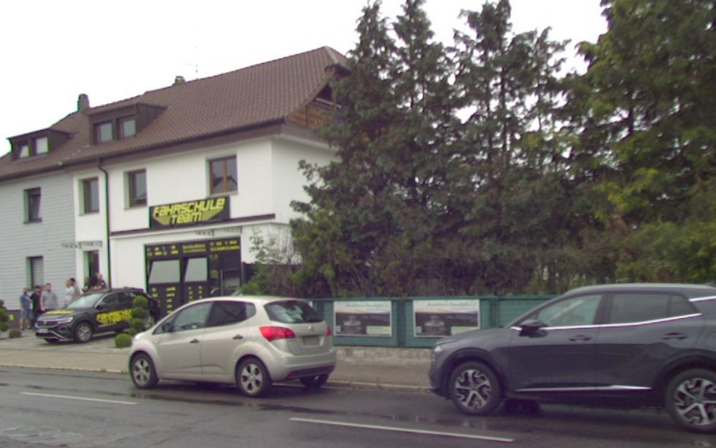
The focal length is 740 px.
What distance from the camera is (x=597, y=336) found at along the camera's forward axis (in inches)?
341

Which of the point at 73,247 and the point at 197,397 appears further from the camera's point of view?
the point at 73,247

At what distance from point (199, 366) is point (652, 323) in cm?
710

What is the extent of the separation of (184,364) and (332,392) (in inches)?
102

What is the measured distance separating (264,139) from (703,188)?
1475 cm

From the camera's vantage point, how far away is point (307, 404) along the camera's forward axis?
34.3ft

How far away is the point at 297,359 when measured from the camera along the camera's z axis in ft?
37.4

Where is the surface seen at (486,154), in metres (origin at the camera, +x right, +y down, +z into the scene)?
(2.60, -1.35, 15.24)

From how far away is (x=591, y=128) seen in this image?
48.0ft

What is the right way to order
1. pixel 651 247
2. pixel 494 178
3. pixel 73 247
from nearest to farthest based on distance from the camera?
1. pixel 651 247
2. pixel 494 178
3. pixel 73 247

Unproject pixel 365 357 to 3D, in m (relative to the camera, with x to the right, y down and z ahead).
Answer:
(0.15, 2.68, 15.09)

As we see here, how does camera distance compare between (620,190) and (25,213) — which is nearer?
(620,190)

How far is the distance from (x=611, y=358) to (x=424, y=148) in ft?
30.3

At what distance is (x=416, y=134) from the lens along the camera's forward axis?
15287 mm

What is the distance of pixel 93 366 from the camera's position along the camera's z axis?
1678cm

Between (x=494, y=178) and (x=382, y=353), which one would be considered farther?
(x=494, y=178)

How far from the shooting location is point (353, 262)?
15720 mm

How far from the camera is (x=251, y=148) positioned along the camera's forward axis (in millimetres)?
24776

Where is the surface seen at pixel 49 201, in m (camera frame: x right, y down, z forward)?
(-12.86, -0.89, 30.73)

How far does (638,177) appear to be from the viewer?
44.8ft

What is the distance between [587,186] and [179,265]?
21.5m

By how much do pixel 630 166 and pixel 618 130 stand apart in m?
2.17

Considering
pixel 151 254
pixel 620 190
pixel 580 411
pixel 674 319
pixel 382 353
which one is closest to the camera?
pixel 674 319
